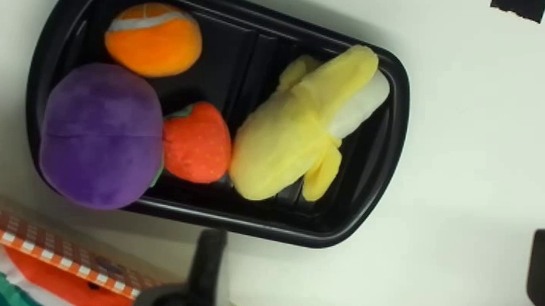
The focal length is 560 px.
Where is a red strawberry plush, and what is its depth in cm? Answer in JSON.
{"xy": [196, 131], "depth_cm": 35.0}
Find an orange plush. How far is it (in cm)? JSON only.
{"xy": [152, 38], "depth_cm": 32.5}
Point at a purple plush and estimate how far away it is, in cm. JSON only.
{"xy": [101, 156], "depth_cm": 30.7}
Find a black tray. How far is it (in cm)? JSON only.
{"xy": [254, 38], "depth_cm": 38.8}
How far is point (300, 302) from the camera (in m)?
0.469
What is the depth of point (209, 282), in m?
0.126
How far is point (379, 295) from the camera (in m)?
0.487
